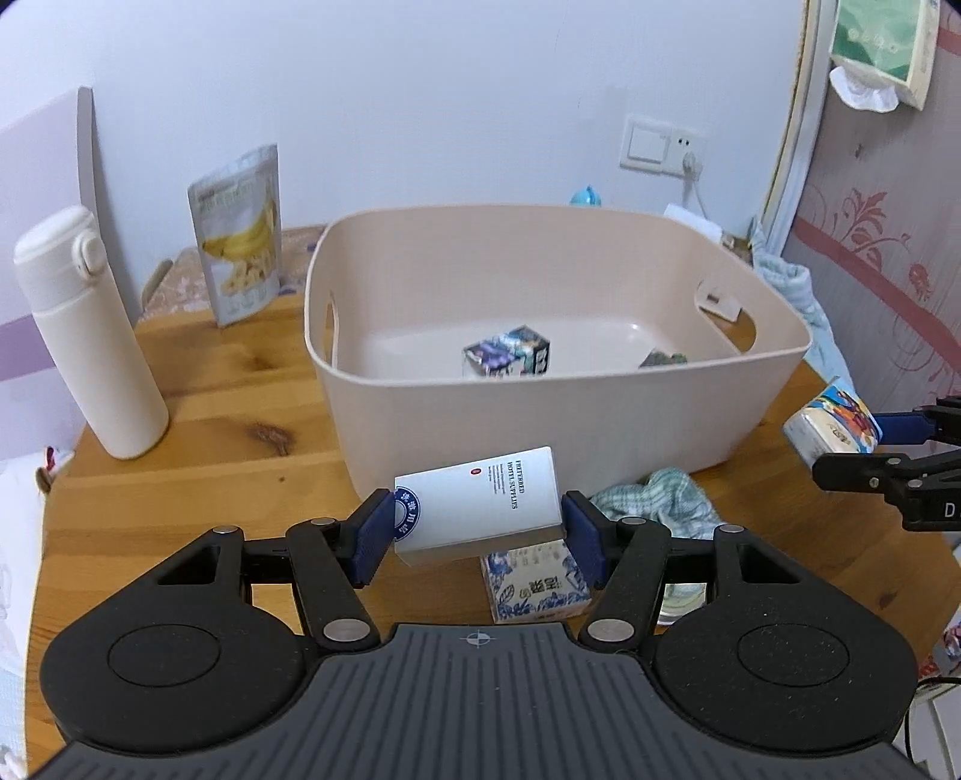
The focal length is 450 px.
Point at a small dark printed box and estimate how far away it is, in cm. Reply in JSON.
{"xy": [507, 353], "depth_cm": 25.9}
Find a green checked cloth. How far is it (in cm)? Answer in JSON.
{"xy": [654, 500], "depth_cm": 21.9}
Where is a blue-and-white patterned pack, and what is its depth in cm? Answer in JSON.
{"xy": [532, 581], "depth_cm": 20.5}
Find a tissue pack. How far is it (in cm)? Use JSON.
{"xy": [831, 423], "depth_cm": 17.8}
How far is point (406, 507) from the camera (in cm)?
14.2
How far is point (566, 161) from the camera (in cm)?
60.8
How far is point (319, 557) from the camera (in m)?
0.083
